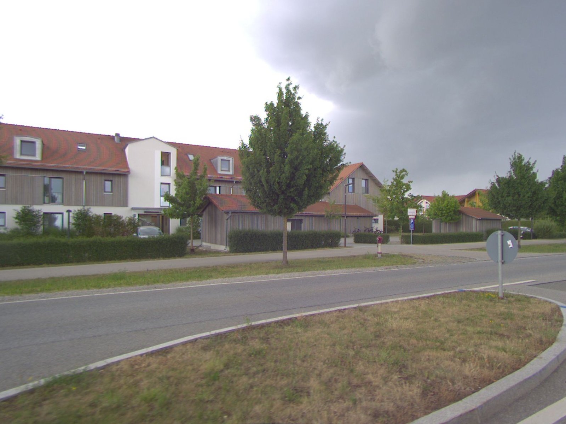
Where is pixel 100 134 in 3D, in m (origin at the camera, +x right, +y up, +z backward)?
(-18.23, 7.48, -34.33)

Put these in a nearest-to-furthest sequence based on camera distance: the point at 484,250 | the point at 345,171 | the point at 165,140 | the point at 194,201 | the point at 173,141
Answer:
the point at 484,250, the point at 194,201, the point at 165,140, the point at 173,141, the point at 345,171

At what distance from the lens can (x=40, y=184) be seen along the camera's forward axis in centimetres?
2812

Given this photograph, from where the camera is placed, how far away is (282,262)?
14385mm

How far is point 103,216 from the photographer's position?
28.2 meters

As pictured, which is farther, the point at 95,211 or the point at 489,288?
the point at 95,211

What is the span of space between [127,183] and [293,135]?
23.9 meters

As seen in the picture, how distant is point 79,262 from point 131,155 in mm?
19893

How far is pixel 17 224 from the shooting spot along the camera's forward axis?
25859mm

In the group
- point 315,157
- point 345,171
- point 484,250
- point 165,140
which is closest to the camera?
point 484,250

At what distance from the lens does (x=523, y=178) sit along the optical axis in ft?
79.6

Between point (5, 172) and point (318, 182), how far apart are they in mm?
26779

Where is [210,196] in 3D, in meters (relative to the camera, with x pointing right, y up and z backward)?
(-4.68, 0.97, -22.31)

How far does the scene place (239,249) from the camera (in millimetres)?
19134

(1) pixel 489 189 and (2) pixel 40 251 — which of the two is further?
(1) pixel 489 189

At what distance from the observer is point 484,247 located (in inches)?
268

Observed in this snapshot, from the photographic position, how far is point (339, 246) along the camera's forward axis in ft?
69.4

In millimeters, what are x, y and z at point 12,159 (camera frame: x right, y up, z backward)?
(-20946, 3938, -26495)

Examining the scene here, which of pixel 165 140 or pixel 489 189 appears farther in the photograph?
pixel 165 140

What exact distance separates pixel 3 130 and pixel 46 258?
21.7 meters

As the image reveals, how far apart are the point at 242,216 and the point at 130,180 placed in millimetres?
15370

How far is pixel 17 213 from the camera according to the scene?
25490 millimetres

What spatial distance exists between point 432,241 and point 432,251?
8218 millimetres
